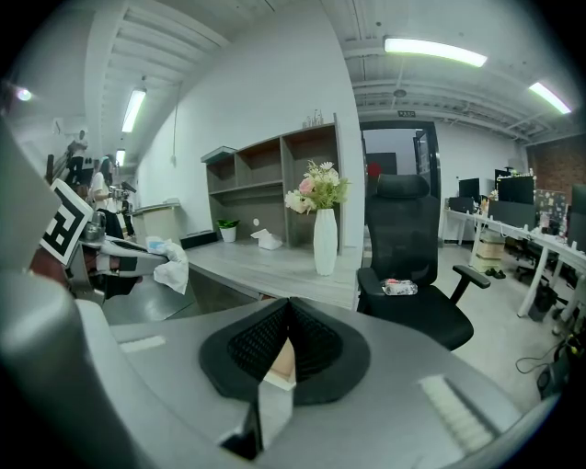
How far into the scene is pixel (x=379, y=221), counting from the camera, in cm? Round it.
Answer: roughly 77 cm
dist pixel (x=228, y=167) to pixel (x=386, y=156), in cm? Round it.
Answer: roughly 341 cm
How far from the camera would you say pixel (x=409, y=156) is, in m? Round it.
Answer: roughly 2.36 m
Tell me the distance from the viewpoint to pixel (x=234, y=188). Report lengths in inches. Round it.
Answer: roughly 29 in
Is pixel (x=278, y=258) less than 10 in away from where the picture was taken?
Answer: no
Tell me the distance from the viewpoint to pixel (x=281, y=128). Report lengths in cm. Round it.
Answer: roughly 65 cm
